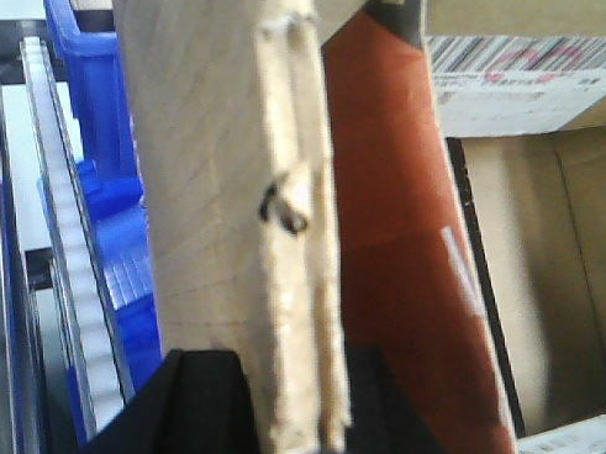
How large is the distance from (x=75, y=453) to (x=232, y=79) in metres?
0.057

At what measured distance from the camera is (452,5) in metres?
0.153

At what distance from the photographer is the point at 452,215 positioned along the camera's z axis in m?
0.125

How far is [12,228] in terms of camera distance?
1.917ft

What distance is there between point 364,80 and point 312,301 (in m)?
0.069

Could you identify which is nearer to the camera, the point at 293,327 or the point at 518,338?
the point at 293,327

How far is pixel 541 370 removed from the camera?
312mm

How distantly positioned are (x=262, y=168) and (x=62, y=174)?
2.038 ft

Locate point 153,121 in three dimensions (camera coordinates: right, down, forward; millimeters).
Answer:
(-43, -30, 171)

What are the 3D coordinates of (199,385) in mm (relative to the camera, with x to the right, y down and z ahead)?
(-16, 24, 93)

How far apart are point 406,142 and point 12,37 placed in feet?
2.782

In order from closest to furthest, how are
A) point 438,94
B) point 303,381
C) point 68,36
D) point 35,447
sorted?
point 303,381 → point 438,94 → point 35,447 → point 68,36

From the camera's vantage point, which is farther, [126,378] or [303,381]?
[126,378]

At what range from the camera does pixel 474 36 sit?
173mm

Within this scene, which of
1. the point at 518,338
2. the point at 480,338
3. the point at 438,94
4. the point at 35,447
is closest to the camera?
the point at 480,338

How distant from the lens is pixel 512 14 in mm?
165

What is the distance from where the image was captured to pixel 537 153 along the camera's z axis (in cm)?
32.4

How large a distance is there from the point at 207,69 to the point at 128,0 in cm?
8.9

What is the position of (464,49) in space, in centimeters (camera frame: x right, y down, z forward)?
(4.7, -5.2, 18.1)

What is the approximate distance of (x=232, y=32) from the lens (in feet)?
0.302

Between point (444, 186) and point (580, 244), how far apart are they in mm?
234

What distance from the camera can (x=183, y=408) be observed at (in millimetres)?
89

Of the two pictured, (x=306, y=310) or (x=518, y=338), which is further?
(x=518, y=338)
